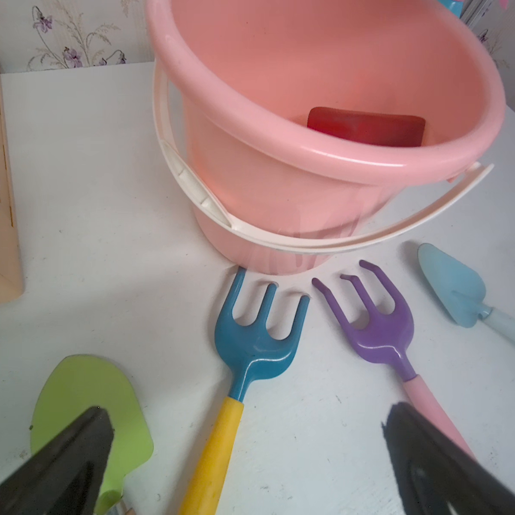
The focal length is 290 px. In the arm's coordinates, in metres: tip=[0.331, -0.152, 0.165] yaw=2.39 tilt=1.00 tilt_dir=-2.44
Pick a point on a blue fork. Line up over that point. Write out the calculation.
Blue fork: at (258, 343)
Where the gripper would land: (217, 425)
Offset right in the image: about 0.031 m
Offset up in the image: about 0.055 m
Image right, in the arm's axes = (cos(yaw), sin(yaw)) = (cos(2.39), sin(2.39)) = (-0.731, 0.683)
Image up, in the arm's axes = (-sin(yaw), cos(yaw)) = (-0.683, -0.731)
Move = offset right * image right + offset up * image up = 0.031 * (-0.731, 0.683) + 0.055 * (-0.683, -0.731) = (-0.060, -0.019) m
Target = tip + move = (0.331, -0.152) + (-0.060, -0.019) = (0.271, -0.171) m
Distance to move = sqrt((-0.060)^2 + (-0.019)^2) = 0.063 m
Lined up before the move (within 0.02 m)? 0.063 >= 0.02, so no
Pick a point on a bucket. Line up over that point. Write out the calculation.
Bucket: at (267, 191)
Where the gripper would land: (217, 425)
Offset right in the image: about 0.014 m
Offset up in the image: about 0.111 m
Image right, in the arm's axes = (cos(yaw), sin(yaw)) = (cos(2.39), sin(2.39)) = (-0.731, 0.683)
Image up, in the arm's axes = (-sin(yaw), cos(yaw)) = (-0.683, -0.731)
Move = offset right * image right + offset up * image up = 0.014 * (-0.731, 0.683) + 0.111 * (-0.683, -0.731) = (-0.086, -0.072) m
Target = tip + move = (0.331, -0.152) + (-0.086, -0.072) = (0.245, -0.224) m
Distance to move = sqrt((-0.086)^2 + (-0.072)^2) = 0.112 m
Lined up before the move (within 0.02 m)? 0.112 >= 0.02, so no
